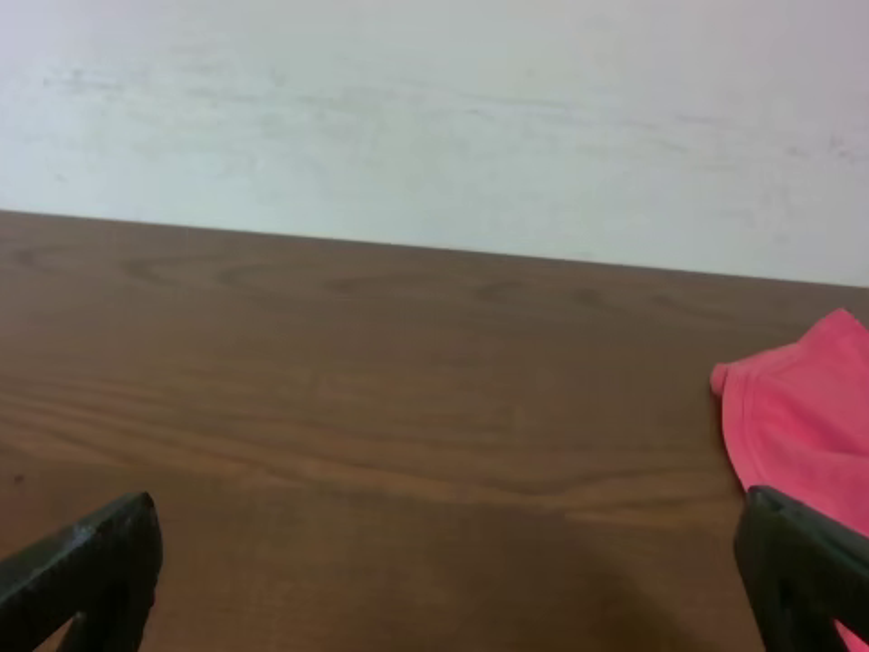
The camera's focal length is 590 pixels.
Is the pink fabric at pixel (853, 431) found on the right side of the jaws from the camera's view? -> yes
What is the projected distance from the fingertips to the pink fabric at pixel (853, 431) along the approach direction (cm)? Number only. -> 23
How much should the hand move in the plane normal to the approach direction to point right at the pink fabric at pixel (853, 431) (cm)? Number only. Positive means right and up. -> [25, -14]
